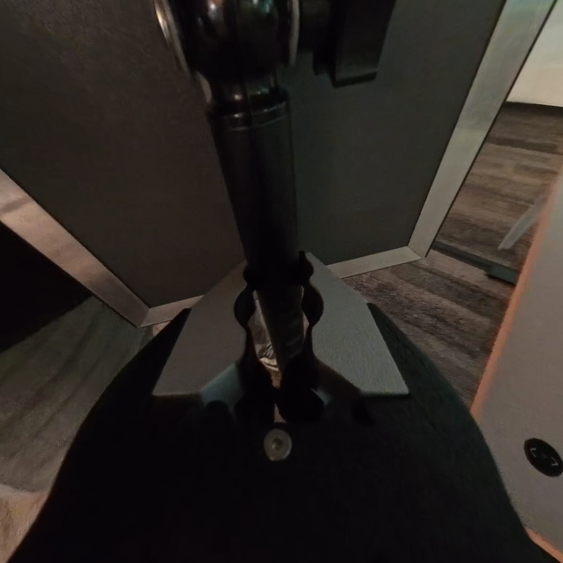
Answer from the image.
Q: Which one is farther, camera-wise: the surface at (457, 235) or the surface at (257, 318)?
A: surface at (457, 235)
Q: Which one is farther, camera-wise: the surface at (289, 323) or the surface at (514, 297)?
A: surface at (514, 297)
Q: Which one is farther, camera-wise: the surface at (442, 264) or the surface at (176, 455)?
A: surface at (442, 264)
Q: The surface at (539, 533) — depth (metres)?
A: 0.24
